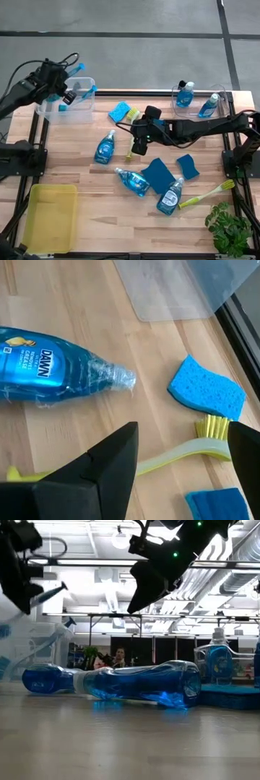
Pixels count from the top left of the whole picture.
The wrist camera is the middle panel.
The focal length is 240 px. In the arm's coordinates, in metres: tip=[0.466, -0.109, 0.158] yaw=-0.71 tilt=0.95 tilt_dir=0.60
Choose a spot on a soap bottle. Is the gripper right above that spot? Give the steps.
Soap bottle: pixel (24, 364)
Where the gripper would land: (122, 486)
Offset right in the image ≈ -0.109 m
Offset up in the image ≈ 0.091 m
Image right, in the arm's axes = (cos(yaw), sin(yaw)) = (cos(-0.71), sin(-0.71)) = (0.758, -0.652)
Image up, in the arm's axes = (-sin(yaw), cos(yaw)) = (0.652, 0.758)
Move = offset right · image right + offset up · image up = -0.109 · (0.758, -0.652) + 0.091 · (0.652, 0.758) = (-0.023, 0.140) m
Target = tip + move = (0.466, -0.109) + (-0.023, 0.140) = (0.443, 0.031) m
Length of the move = √((-0.023)² + 0.140²) = 0.142 m
Lined up (within 0.02 m)? 0.142 ≥ 0.02, so no
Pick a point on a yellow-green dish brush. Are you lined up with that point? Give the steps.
Yellow-green dish brush: pixel (171, 455)
Where the gripper would land: (122, 486)
Offset right in the image ≈ 0.049 m
Offset up in the image ≈ 0.032 m
Image right, in the arm's axes = (cos(yaw), sin(yaw)) = (cos(-0.71), sin(-0.71)) = (0.758, -0.652)
Image up, in the arm's axes = (-sin(yaw), cos(yaw)) = (0.652, 0.758)
Move = offset right · image right + offset up · image up = 0.049 · (0.758, -0.652) + 0.032 · (0.652, 0.758) = (0.058, -0.008) m
Target = tip + move = (0.466, -0.109) + (0.058, -0.008) = (0.524, -0.117) m
Length of the move = √(0.058² + (-0.008)²) = 0.059 m
Lined up (within 0.02 m)? 0.059 ≥ 0.02, so no
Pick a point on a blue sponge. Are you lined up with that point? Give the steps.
Blue sponge: pixel (207, 393)
Where the gripper would land: (122, 486)
Offset right in the image ≈ 0.101 m
Offset up in the image ≈ 0.121 m
Image right, in the arm's axes = (cos(yaw), sin(yaw)) = (cos(-0.71), sin(-0.71)) = (0.758, -0.652)
Image up, in the arm's axes = (-sin(yaw), cos(yaw)) = (0.652, 0.758)
Move = offset right · image right + offset up · image up = 0.101 · (0.758, -0.652) + 0.121 · (0.652, 0.758) = (0.155, 0.026) m
Target = tip + move = (0.466, -0.109) + (0.155, 0.026) = (0.621, -0.083) m
Length of the move = √(0.155² + 0.026²) = 0.157 m
Lined up (within 0.02 m)? 0.157 ≥ 0.02, so no
